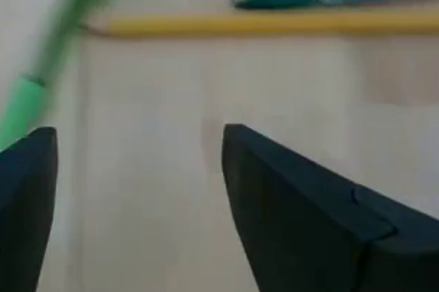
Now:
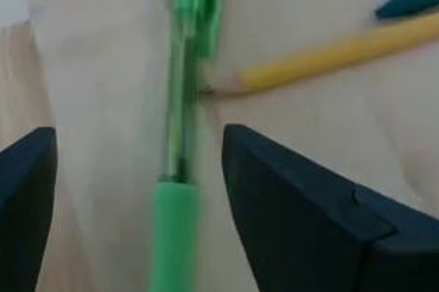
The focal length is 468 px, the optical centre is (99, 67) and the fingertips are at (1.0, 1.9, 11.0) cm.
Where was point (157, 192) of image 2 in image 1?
[17, 82]
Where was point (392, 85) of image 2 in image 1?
[229, 60]
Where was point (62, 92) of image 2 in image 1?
out of view
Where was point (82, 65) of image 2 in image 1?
out of view
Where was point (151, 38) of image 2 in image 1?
out of view
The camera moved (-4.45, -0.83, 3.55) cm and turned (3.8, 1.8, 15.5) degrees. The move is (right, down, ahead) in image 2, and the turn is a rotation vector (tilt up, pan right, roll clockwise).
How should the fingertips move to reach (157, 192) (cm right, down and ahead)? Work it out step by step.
Match in image 1: (17, 82)
Lens distortion: small
Corrected for the turn = (17, 82) rotated by (-3.8, -1.8, -15.5) degrees = (13, 137)
Disparity in x = 13 - 157 = -144 px
Pixels from centre = 13 - 99 = -86 px
Depth = (focal length × move right - pixels from centre × move ahead) / disparity = (468 × (-4.45) - (-86) × 3.55) / (-144) = (-2082.6 - (-305.3)) / (-144) = -1777.3 / (-144) = 12.3 cm
Right of the camera = (x - centre x) × depth / focal length = (157 - 99) × 12.3 / 468 = 1.5 cm
Down from the camera = (y - centre y) × depth / focal length = (192 - 67) × 12.3 / 468 = 3.3 cm
From the fingertips = (right, down, depth) - fingertips = (1.5, 3.3, 12.3) - (1.0, 1.9, 11.0) = (0.5, 1.4, 1.3) cm
Would the fingertips close on that exact spot? no
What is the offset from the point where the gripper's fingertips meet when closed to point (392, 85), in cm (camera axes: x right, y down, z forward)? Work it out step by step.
Match in image 1: (229, 60)
Lens distortion: small
Corrected for the turn = (229, 60) rotated by (-3.8, -1.8, -15.5) degrees = (211, 58)
Disparity in x = 211 - 392 = -181 px
Pixels from centre = 211 - 99 = 112 px
Depth = (focal length × move right - pixels from centre × move ahead) / disparity = (468 × (-4.45) - 112 × 3.55) / (-181) = (-2082.6 - 397.6) / (-181) = -2480.2 / (-181) = 13.7 cm
Right of the camera = (x - centre x) × depth / focal length = (392 - 99) × 13.7 / 468 = 8.6 cm
Down from the camera = (y - centre y) × depth / focal length = (85 - 67) × 13.7 / 468 = 0.5 cm
From the fingertips = (right, down, depth) - fingertips = (8.6, 0.5, 13.7) - (1.0, 1.9, 11.0) = (7.6, -1.4, 2.7) cm
Would the fingertips close on that exact spot? no
